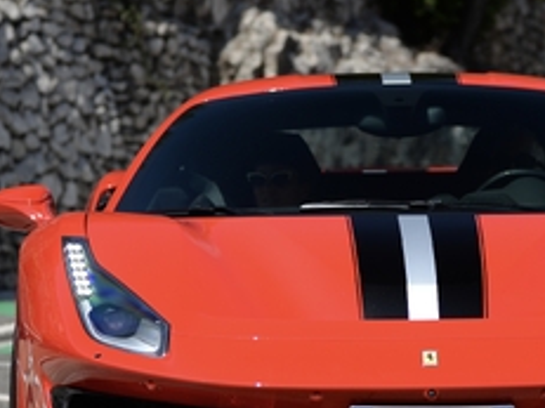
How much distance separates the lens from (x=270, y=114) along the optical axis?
7202mm

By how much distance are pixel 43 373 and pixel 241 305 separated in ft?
1.75

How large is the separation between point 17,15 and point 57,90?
87 cm

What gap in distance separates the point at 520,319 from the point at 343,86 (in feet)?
5.89

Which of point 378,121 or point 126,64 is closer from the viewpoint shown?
point 378,121

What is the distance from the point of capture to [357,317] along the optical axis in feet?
18.7

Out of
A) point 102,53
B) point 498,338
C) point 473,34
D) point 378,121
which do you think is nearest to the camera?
point 498,338

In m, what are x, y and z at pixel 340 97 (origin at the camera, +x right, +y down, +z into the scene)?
(0.21, -0.33, 7.28)

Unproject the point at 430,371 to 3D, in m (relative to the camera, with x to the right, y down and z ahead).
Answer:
(0.38, 0.40, 5.53)

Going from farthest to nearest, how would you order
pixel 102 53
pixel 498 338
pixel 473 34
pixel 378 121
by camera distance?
pixel 473 34 → pixel 102 53 → pixel 378 121 → pixel 498 338

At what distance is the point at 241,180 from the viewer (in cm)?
698

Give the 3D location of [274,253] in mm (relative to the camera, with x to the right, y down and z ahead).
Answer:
(6, 127, 5989)

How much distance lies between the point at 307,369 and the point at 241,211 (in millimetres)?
1079

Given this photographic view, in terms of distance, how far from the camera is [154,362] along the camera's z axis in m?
5.63

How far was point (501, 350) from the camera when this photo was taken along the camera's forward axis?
18.3 feet

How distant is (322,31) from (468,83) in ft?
57.8

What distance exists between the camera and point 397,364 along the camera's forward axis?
5.55 m

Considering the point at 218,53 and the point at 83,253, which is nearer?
the point at 83,253

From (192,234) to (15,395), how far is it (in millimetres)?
633

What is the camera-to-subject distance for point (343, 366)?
5.54 metres

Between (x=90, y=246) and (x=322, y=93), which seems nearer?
(x=90, y=246)

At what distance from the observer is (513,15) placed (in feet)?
94.2

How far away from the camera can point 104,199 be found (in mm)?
7101
